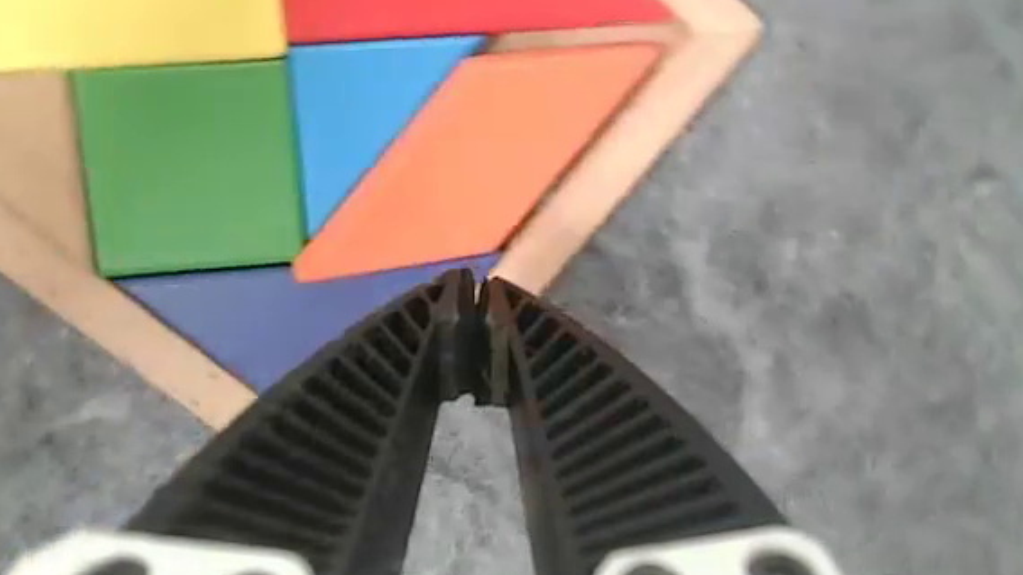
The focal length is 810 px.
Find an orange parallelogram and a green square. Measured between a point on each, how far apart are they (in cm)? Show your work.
Orange parallelogram: pixel (482, 152), depth ≈ 14.8 cm
Green square: pixel (186, 164), depth ≈ 14.1 cm
Gap across the image ≈ 5.1 cm
Depth gap = 14.8 - 14.1 = 0.7 cm
Distance = √(gap across the image² + depth gap²) = √(5.1² + 0.7²) = 5.1 cm
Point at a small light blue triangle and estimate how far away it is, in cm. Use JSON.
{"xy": [374, 107], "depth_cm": 14.4}
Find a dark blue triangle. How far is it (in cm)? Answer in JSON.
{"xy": [285, 316], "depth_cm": 14.6}
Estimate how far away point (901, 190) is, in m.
0.17
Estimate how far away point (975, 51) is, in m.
0.17
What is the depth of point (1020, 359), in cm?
17.2
